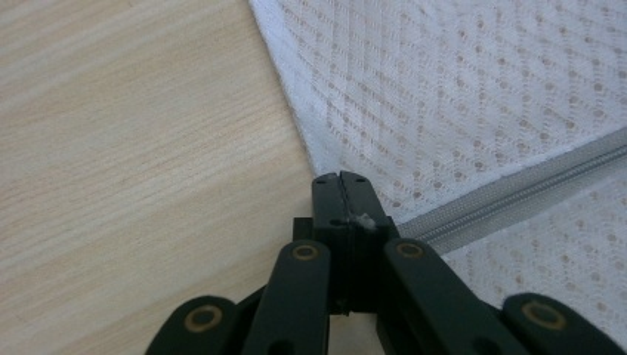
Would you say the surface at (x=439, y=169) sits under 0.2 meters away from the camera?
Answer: yes
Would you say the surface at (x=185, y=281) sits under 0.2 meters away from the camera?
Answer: yes
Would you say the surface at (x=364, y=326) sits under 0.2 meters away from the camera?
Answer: yes
